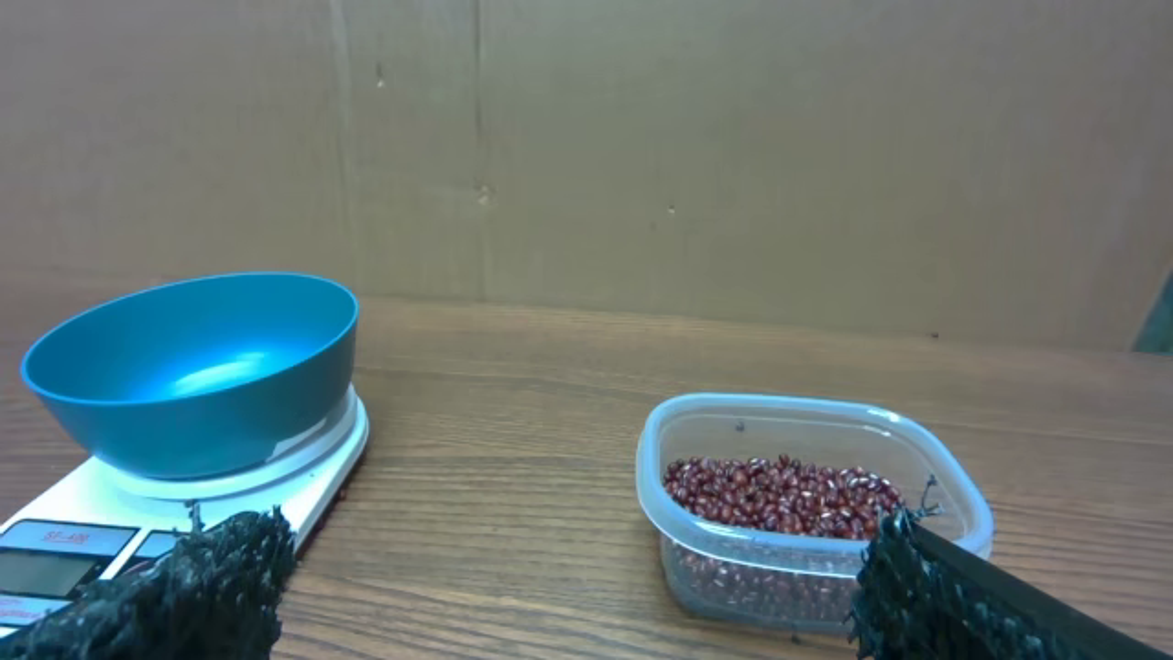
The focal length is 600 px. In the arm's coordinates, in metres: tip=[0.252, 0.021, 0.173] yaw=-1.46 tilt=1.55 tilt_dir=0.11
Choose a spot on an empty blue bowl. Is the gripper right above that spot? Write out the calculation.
Empty blue bowl: pixel (193, 369)
Spot straight below the gripper: below the picture
Offset right in the picture: about -0.261 m
Offset up in the picture: about 0.278 m
Picture right, in the arm's axes = (cos(yaw), sin(yaw)) = (cos(-1.46), sin(-1.46)) = (0.111, -0.994)
Picture up, in the arm's axes = (-sin(yaw), cos(yaw)) = (0.994, 0.111)
Move = offset right * picture right + offset up * picture up = -0.261 * (0.111, -0.994) + 0.278 * (0.994, 0.111) = (0.247, 0.290) m
Target = tip + move = (0.252, 0.021) + (0.247, 0.290) = (0.499, 0.311) m
Length of the move = sqrt(0.247^2 + 0.290^2) = 0.381 m
Lined up (within 0.02 m)? 0.381 >= 0.02, so no
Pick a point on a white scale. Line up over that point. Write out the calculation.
White scale: pixel (54, 538)
Spot straight below the gripper: below the picture
Offset right in the picture: about -0.267 m
Offset up in the picture: about 0.154 m
Picture right, in the arm's axes = (cos(yaw), sin(yaw)) = (cos(-1.46), sin(-1.46)) = (0.111, -0.994)
Picture up, in the arm's axes = (-sin(yaw), cos(yaw)) = (0.994, 0.111)
Move = offset right * picture right + offset up * picture up = -0.267 * (0.111, -0.994) + 0.154 * (0.994, 0.111) = (0.123, 0.282) m
Target = tip + move = (0.252, 0.021) + (0.123, 0.282) = (0.375, 0.303) m
Length of the move = sqrt(0.123^2 + 0.282^2) = 0.308 m
Lined up to begin with (within 0.02 m)? 0.308 >= 0.02, so no
